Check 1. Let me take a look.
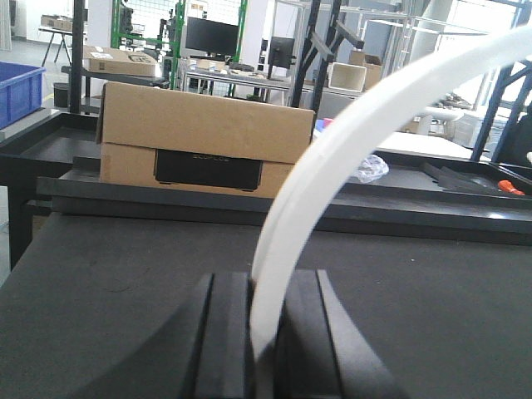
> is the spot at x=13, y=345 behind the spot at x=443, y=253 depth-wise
no
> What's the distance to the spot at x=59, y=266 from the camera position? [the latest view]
71.0 cm
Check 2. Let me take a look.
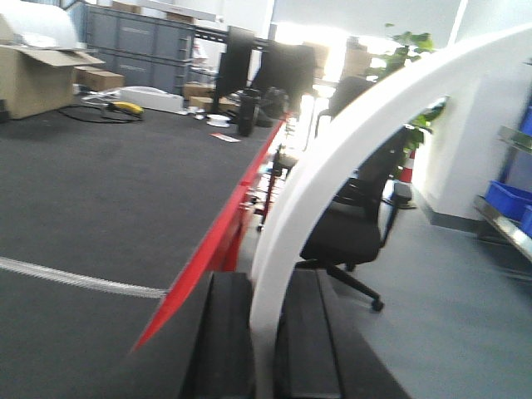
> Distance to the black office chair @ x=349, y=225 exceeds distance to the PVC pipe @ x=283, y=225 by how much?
183.9 cm
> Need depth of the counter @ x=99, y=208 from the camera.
95.3 cm
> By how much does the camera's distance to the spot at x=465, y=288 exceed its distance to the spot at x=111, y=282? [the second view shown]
152.6 cm
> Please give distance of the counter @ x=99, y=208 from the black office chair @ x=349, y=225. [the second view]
127.4 cm
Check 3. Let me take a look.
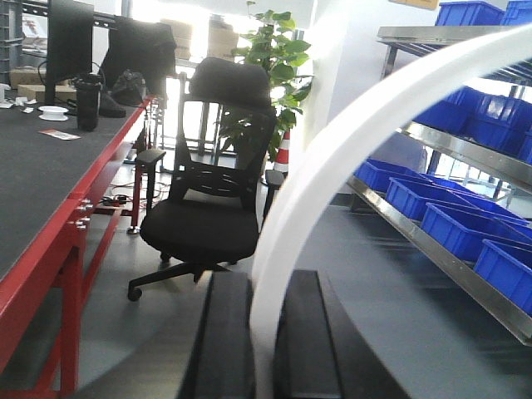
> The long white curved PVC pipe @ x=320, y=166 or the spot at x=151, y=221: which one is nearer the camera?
the long white curved PVC pipe @ x=320, y=166
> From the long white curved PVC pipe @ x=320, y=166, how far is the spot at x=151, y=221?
171.3 cm
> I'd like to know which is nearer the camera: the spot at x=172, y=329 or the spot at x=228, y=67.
the spot at x=172, y=329
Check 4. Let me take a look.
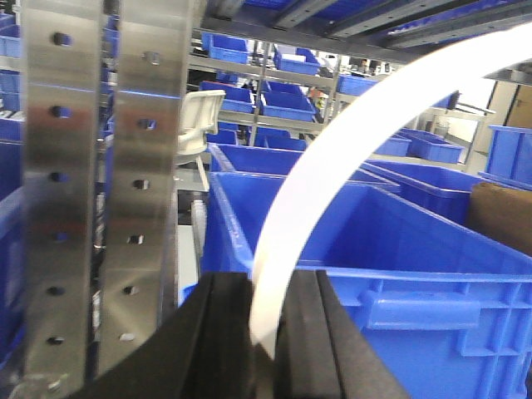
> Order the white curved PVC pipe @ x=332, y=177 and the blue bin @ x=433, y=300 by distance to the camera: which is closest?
the white curved PVC pipe
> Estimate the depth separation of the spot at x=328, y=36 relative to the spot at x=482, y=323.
67.3 cm
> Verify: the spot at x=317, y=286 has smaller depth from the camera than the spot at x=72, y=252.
yes
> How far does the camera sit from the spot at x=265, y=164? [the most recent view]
117.6 cm
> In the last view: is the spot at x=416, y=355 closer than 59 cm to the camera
yes
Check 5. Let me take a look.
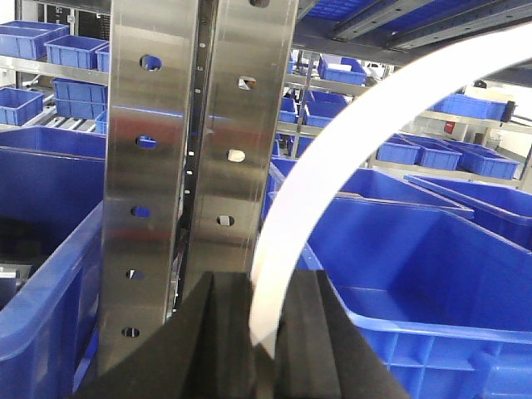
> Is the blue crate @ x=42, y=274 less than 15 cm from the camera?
no
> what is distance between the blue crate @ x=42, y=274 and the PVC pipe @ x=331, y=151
24.7 cm
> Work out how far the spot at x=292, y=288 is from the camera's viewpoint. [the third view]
9.7 cm
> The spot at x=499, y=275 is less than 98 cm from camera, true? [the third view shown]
no
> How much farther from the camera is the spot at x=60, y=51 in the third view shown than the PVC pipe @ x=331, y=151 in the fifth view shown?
145.2 cm
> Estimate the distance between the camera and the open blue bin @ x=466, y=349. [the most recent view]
30.3 cm
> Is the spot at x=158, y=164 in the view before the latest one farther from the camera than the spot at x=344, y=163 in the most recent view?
yes
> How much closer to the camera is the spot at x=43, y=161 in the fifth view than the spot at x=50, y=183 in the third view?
40.4 cm
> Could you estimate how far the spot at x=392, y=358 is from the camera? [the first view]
63.1 cm
